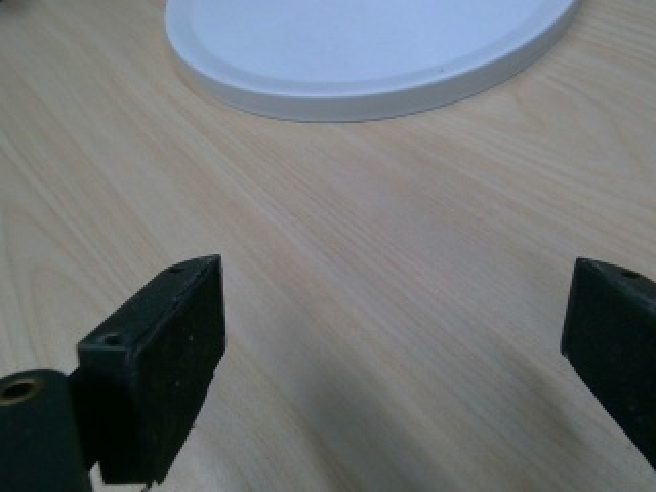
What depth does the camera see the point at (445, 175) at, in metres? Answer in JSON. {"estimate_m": 0.154}
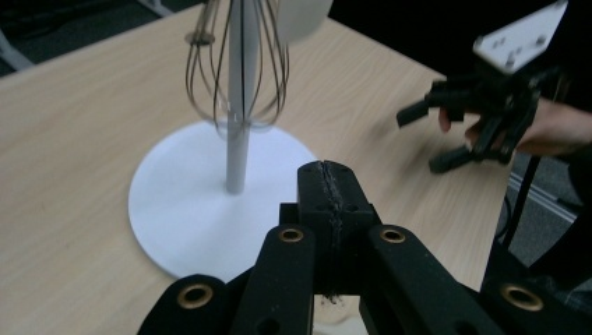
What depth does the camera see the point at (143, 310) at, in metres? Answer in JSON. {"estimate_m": 0.252}
